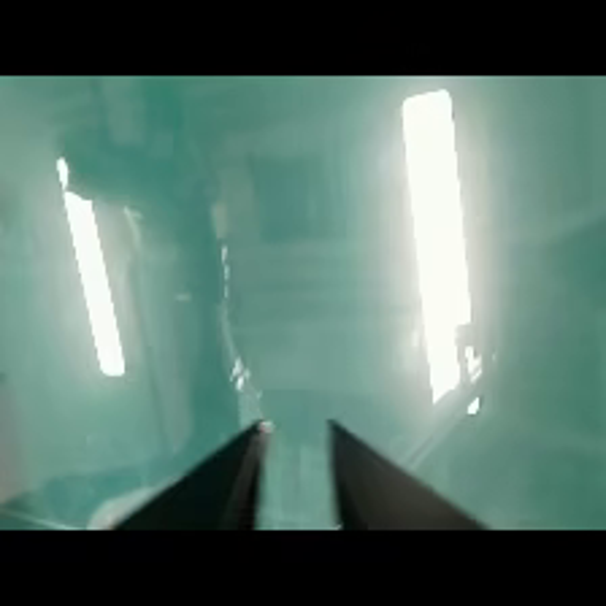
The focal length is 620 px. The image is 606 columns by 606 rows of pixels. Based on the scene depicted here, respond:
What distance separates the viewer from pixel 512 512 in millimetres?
308

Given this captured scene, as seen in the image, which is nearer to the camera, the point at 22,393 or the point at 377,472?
the point at 377,472

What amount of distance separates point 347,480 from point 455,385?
0.158 m

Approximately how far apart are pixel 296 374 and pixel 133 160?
0.522 ft

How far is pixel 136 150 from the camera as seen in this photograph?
14.37 inches

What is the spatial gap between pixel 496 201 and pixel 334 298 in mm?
93

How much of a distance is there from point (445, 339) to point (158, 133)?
0.196m

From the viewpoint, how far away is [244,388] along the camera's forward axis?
376mm

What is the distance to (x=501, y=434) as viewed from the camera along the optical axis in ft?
0.980

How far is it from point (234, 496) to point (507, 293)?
18.4cm

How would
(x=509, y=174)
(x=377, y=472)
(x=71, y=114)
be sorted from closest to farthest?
(x=377, y=472) → (x=509, y=174) → (x=71, y=114)

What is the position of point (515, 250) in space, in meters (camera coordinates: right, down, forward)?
(0.110, -0.038, 0.272)

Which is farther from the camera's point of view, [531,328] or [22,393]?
[22,393]

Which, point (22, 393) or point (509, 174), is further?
point (22, 393)

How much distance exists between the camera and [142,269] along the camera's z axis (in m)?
0.391

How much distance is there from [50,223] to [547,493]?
1.126 ft

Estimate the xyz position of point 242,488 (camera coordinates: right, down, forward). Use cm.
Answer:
(-0.5, 3.8, 15.5)

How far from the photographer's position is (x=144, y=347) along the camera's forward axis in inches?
16.18

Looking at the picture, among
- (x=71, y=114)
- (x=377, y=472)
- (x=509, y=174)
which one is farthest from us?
(x=71, y=114)

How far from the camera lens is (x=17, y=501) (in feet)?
1.802

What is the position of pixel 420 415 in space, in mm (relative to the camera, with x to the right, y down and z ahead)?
(81, 40, 318)

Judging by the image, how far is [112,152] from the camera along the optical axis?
375mm

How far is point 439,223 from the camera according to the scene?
286mm
